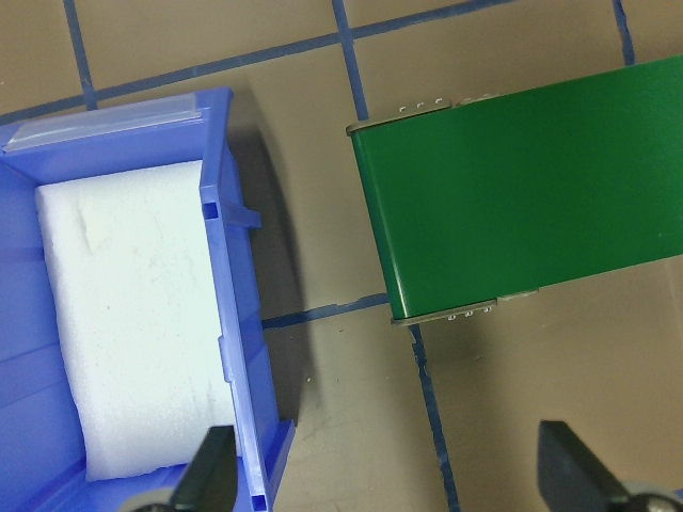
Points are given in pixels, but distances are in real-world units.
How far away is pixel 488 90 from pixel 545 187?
12.1 centimetres

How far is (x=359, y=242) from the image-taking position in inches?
17.56

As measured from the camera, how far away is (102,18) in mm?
447

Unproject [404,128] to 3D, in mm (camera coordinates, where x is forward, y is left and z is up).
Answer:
(374, -46, 98)

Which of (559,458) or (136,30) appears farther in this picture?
(136,30)

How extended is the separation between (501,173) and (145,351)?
324mm

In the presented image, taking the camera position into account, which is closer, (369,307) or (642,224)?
(642,224)

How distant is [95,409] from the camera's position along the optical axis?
41.9 cm

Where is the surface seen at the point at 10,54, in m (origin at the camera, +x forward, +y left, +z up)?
(0.448, 0.304, 0.185)

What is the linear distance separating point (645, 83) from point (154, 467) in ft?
1.64

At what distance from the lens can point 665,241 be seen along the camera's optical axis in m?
0.37

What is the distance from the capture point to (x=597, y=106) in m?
0.37

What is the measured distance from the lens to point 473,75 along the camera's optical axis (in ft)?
1.46

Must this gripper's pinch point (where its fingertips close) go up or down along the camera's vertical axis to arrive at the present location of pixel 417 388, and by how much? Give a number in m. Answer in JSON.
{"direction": "down", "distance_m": 0.061}

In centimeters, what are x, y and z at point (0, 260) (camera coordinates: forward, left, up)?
(37.5, 26.1, -0.2)

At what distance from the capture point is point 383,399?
0.45 meters

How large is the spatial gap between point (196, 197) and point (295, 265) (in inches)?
4.03

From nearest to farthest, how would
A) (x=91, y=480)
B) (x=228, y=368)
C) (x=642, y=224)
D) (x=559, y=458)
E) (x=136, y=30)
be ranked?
(x=559, y=458)
(x=228, y=368)
(x=642, y=224)
(x=91, y=480)
(x=136, y=30)

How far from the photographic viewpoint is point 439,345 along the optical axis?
44.7 cm

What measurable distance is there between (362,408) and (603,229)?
0.25 m

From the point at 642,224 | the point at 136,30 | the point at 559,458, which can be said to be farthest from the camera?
the point at 136,30

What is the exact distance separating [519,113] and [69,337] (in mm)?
408

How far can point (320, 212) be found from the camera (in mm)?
446

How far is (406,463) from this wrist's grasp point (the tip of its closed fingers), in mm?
318

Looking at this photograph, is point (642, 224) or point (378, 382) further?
point (378, 382)

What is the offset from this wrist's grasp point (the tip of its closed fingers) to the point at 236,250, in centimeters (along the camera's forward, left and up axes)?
(19.6, 9.0, 6.3)

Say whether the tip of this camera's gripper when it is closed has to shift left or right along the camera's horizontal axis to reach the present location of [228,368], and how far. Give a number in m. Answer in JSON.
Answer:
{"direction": "left", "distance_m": 0.086}
